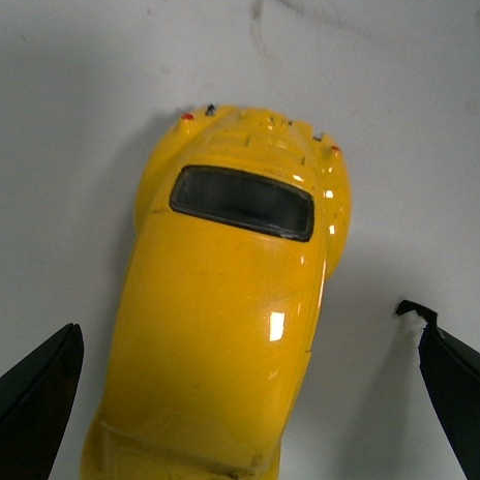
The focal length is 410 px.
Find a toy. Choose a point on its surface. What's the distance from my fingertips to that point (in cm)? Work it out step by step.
Where the fingertips would meet: at (241, 326), depth: about 10.2 cm
Toy: at (232, 306), depth: about 7.2 cm
Ahead = object depth - fingertip depth = 7.2 - 10.2 = -3.0 cm
Right of the fingertips: about -0.4 cm
Down from the fingertips: about -1.0 cm
Total distance = sqrt(ahead^2 + right^2 + down^2) = sqrt((-3.0)^2 + (-0.4)^2 + (-1.0)^2) = 3.2 cm
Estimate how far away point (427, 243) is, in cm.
10.6
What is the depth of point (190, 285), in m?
0.07
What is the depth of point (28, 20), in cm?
11.1
